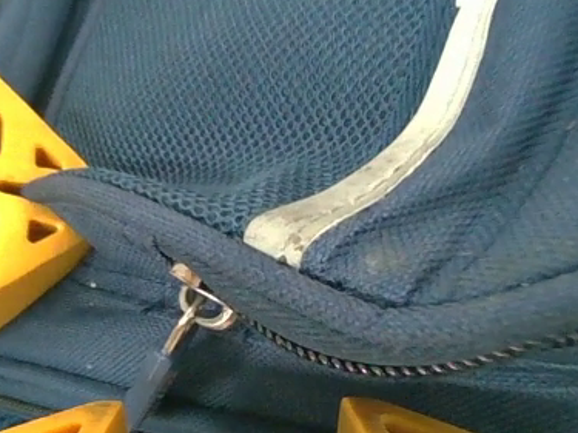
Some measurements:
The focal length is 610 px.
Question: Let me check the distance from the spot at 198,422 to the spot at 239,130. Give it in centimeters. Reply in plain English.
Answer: They're about 5.7cm apart.

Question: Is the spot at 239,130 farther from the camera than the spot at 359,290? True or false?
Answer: True.

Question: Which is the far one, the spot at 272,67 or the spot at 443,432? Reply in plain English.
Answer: The spot at 272,67 is deeper.

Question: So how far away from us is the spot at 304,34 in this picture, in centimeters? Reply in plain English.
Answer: 11.5cm.

